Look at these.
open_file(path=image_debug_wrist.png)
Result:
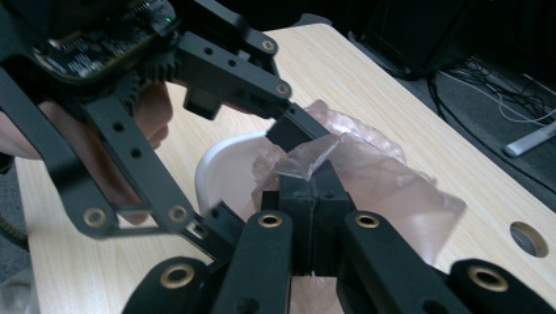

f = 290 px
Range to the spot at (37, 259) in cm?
About 26.4 cm.

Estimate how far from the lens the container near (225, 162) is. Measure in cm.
About 18.7 cm.

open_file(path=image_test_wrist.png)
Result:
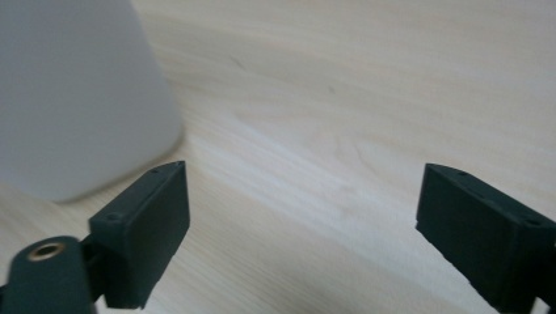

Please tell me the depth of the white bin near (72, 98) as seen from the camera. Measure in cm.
About 14.3 cm.

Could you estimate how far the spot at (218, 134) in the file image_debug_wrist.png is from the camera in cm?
About 39.3 cm.

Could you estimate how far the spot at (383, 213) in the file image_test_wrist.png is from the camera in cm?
About 16.3 cm.

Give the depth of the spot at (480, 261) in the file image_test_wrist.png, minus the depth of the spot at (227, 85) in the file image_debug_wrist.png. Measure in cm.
-4.8 cm.

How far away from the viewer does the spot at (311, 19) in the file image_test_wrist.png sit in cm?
About 29.1 cm.

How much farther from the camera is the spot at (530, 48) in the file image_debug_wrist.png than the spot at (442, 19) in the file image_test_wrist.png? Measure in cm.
158.5 cm.

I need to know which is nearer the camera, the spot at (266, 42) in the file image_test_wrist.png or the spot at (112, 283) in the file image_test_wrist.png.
The spot at (112, 283) in the file image_test_wrist.png.

